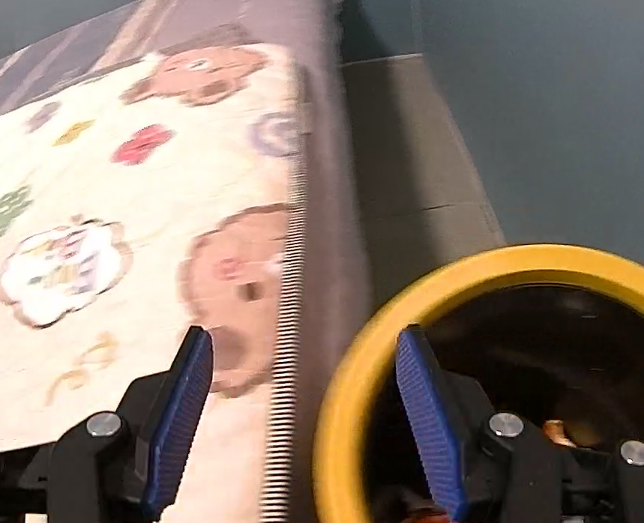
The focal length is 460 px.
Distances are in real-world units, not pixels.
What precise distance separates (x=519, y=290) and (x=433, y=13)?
124.8cm

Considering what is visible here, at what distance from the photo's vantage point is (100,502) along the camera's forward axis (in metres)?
0.062

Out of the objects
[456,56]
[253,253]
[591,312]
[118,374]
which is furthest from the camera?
[456,56]

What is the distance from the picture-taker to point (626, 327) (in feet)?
0.912

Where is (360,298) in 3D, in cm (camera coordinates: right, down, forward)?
(4.1, 3.9, 47.9)

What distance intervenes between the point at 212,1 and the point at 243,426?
1.198 meters

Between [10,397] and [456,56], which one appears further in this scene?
[456,56]

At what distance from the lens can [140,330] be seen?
35.4 cm

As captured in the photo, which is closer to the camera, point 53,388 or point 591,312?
point 591,312

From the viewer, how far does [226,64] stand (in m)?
0.636

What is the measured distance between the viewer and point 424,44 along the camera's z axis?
1532 mm

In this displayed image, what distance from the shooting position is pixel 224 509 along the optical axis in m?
0.246

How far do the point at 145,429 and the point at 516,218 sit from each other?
2.919 feet

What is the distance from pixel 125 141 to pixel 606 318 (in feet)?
1.901

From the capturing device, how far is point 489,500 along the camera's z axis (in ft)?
0.229

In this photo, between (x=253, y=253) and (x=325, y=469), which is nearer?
(x=325, y=469)

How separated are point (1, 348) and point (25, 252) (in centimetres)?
13.2

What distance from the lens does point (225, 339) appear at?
0.331 m

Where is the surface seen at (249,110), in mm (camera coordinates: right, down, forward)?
(-90, -186, 544)

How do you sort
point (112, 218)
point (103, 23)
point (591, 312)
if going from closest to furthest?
point (591, 312), point (112, 218), point (103, 23)

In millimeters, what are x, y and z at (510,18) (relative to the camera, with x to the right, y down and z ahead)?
(325, -403, 656)

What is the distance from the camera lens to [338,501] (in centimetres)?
21.7

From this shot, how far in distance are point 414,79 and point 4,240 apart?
1.400 m
